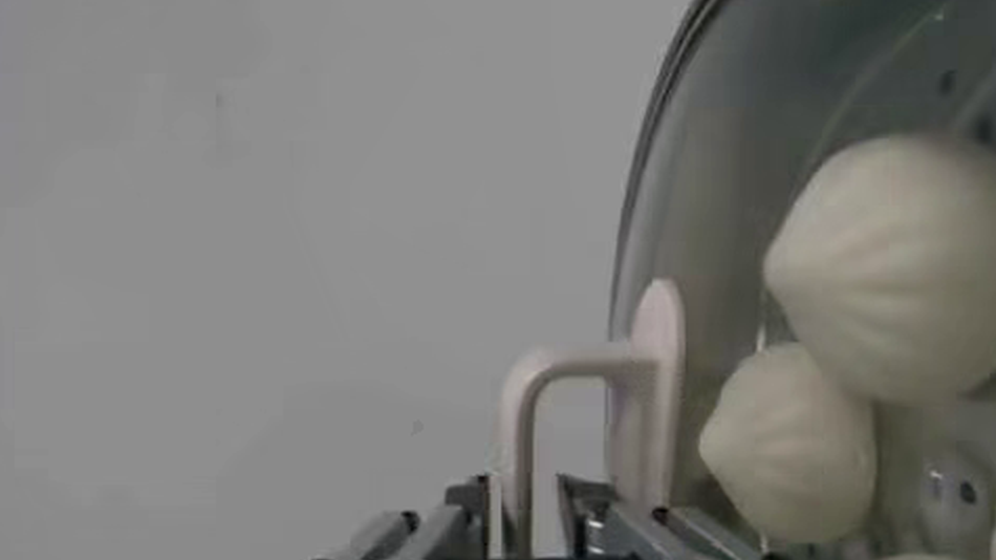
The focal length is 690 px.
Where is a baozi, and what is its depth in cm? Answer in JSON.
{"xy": [900, 261], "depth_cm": 17.9}
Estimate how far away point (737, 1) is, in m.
0.210
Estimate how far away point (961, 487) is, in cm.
20.4
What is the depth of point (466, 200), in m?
0.486
